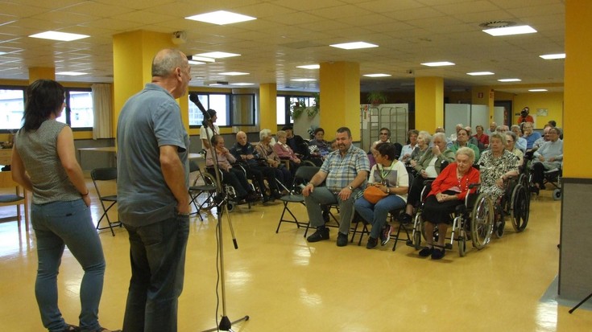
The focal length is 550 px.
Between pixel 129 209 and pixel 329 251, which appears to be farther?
pixel 329 251

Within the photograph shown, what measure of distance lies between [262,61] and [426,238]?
699cm

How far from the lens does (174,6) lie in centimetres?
599

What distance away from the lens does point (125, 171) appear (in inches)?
97.0

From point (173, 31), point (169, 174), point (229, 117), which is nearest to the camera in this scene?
point (169, 174)

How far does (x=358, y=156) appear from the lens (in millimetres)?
5805

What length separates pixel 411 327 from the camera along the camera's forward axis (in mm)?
3426

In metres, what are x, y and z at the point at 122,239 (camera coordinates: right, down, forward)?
(-1.95, 0.82, 6.16)

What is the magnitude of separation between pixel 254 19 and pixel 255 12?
44 centimetres

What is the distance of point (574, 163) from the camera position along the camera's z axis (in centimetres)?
383

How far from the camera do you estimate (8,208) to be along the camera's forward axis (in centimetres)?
853

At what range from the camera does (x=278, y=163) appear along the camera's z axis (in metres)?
9.11

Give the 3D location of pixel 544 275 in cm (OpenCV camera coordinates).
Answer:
(206, 91, 455)

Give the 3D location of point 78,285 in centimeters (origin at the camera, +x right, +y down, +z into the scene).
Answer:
(-174, 96, 440)

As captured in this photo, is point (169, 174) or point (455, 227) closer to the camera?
point (169, 174)

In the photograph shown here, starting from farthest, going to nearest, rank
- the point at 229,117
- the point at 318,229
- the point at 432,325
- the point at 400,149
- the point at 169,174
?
the point at 229,117, the point at 400,149, the point at 318,229, the point at 432,325, the point at 169,174

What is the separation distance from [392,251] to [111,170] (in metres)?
3.61

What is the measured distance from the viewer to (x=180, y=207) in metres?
2.45

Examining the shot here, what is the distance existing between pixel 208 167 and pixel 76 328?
481 centimetres

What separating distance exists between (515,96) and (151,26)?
20433 millimetres

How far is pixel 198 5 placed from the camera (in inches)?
232

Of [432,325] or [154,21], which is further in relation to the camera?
[154,21]

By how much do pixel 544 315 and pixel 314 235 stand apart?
2711 millimetres
